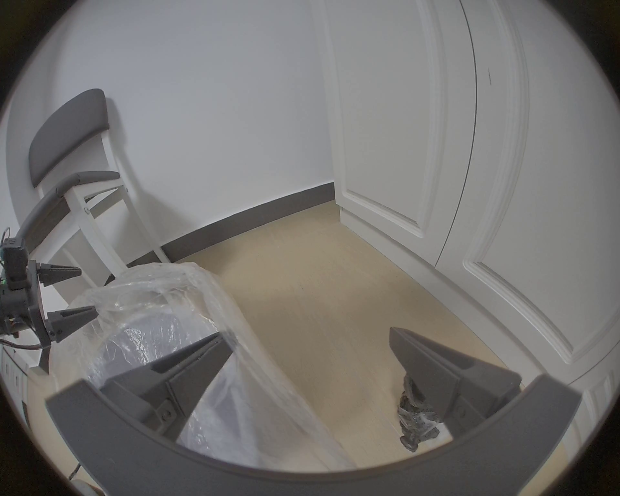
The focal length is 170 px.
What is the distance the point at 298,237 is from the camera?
2.053ft

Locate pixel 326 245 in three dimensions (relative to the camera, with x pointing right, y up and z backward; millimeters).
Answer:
(56, 12, -566)

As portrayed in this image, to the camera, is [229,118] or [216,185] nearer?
[229,118]

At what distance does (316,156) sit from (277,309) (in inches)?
25.15

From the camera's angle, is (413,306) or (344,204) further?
(344,204)

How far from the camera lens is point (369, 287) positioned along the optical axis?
40.8 centimetres

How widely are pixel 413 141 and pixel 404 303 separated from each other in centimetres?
34.7

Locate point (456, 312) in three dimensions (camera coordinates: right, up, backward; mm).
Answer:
(335, -144, -290)

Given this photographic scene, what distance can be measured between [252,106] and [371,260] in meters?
0.672

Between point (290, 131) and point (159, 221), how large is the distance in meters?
0.634

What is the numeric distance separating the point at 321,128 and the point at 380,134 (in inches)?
17.02

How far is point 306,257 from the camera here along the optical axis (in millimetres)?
530

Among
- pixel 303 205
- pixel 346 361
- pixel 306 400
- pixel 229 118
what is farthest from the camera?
pixel 303 205

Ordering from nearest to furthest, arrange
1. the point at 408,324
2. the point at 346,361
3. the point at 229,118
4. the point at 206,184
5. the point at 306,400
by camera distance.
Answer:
the point at 306,400 < the point at 346,361 < the point at 408,324 < the point at 229,118 < the point at 206,184

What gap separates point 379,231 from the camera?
460mm

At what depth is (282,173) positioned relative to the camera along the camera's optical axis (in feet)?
2.168

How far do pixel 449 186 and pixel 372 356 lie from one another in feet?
1.111

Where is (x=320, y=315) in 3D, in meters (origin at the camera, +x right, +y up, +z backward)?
(0.024, -0.154, -0.367)

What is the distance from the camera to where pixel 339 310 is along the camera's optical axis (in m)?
0.371

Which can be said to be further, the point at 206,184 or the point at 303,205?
the point at 303,205

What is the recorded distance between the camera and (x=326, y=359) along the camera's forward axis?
28.9 cm

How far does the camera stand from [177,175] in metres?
0.475

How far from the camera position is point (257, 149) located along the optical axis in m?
0.564
